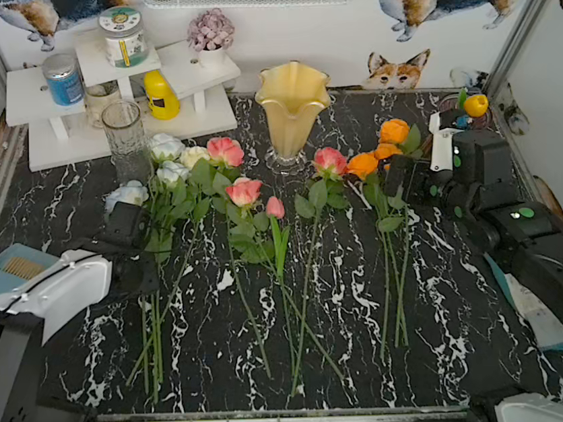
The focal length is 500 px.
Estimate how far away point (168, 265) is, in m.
0.957
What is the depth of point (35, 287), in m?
0.532
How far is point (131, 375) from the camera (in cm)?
81.8
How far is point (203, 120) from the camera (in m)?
1.181
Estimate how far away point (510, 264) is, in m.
0.569
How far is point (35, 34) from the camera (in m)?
1.135
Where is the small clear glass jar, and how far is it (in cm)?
(99, 95), 111.5 cm
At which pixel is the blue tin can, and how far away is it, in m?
(64, 75), 0.947 m
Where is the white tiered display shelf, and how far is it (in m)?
(172, 92), 1.055 m
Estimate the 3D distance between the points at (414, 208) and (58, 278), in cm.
73.2
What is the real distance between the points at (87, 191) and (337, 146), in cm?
56.1
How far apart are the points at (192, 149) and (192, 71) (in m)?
0.168
